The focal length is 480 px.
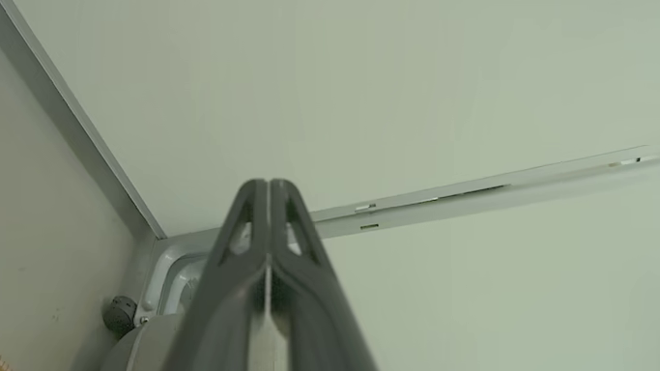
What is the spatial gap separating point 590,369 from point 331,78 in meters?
1.088

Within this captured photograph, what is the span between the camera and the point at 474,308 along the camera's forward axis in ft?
3.621

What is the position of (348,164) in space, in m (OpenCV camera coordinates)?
(0.030, -0.036, 0.821)

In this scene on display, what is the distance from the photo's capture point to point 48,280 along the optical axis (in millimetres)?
654

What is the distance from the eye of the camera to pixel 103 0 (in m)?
0.589

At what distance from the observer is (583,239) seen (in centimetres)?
97.8

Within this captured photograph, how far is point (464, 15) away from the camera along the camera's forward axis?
2.176 feet

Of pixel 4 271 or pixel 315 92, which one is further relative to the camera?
pixel 315 92

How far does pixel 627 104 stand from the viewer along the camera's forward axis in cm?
78.7

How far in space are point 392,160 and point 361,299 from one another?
1.203 feet

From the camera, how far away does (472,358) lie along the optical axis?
123.9cm

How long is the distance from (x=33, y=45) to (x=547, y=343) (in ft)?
4.102

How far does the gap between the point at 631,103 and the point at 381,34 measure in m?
0.413

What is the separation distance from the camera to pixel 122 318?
762mm

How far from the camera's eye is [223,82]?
69.1 centimetres

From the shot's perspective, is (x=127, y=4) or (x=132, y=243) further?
(x=132, y=243)

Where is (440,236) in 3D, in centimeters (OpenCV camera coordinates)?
(20.5, 9.5, 94.4)

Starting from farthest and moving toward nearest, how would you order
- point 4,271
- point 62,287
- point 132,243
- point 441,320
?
point 441,320, point 132,243, point 62,287, point 4,271

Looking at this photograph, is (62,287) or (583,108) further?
(583,108)

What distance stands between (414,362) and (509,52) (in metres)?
0.824

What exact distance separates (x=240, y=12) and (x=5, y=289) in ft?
1.604

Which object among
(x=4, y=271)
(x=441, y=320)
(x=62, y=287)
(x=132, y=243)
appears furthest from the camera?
(x=441, y=320)

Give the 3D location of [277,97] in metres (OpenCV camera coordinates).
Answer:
(-0.079, -0.136, 0.717)
